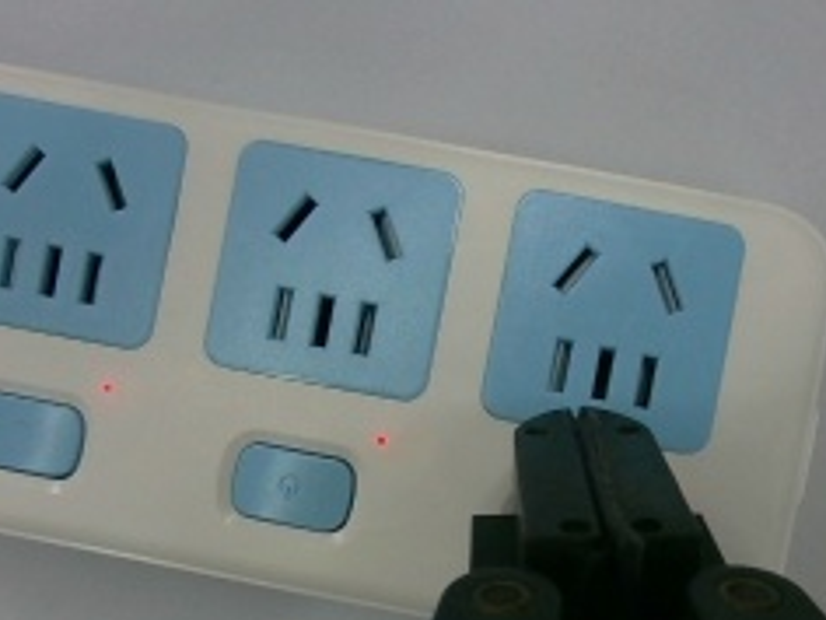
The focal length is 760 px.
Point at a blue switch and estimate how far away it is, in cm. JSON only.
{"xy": [26, 432], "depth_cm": 11.4}
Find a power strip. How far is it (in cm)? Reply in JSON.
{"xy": [176, 327], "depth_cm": 11.4}
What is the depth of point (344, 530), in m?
0.113
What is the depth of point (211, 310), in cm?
11.4
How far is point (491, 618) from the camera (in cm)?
6.8
